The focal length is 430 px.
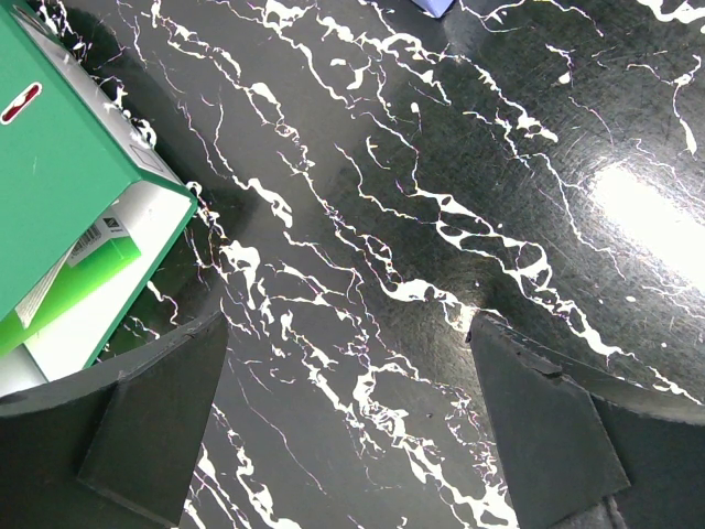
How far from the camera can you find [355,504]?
320mm

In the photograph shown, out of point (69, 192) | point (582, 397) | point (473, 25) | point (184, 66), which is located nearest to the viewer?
point (582, 397)

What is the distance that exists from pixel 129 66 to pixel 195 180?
130 mm

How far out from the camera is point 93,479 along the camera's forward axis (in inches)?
2.93

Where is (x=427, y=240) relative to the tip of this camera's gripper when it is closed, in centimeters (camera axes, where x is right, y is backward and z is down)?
(5.1, -13.8, -3.8)

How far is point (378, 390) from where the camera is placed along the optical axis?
1.007ft

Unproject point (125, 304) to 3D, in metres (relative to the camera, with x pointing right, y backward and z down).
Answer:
(-0.213, -0.396, 0.034)

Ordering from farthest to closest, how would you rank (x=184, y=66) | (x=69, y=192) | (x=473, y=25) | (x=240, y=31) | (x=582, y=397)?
1. (x=184, y=66)
2. (x=240, y=31)
3. (x=69, y=192)
4. (x=473, y=25)
5. (x=582, y=397)

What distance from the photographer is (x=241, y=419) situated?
0.357m

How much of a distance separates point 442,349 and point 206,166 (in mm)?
239

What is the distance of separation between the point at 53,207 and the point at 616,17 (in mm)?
377

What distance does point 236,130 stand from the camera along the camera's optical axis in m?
0.342

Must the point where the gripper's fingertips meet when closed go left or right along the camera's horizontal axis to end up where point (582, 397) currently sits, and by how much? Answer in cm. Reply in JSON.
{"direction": "right", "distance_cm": 4.4}

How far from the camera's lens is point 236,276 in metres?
0.351

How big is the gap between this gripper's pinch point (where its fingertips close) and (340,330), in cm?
16.9

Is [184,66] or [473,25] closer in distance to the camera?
[473,25]

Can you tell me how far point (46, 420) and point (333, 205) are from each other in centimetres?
26.1

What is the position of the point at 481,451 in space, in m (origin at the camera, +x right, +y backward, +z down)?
(0.084, -0.281, 0.120)

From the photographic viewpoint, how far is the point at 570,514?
0.084 m

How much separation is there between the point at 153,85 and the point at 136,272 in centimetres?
16.7

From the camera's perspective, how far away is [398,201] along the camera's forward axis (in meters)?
0.293

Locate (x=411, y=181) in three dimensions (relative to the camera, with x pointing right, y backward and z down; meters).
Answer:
(0.039, -0.289, -0.059)

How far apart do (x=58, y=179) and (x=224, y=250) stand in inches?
4.91

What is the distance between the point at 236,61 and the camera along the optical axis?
33.8cm

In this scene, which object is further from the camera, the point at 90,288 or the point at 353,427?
the point at 90,288

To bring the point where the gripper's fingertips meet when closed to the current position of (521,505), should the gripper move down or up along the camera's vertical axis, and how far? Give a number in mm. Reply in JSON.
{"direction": "down", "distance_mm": 41}
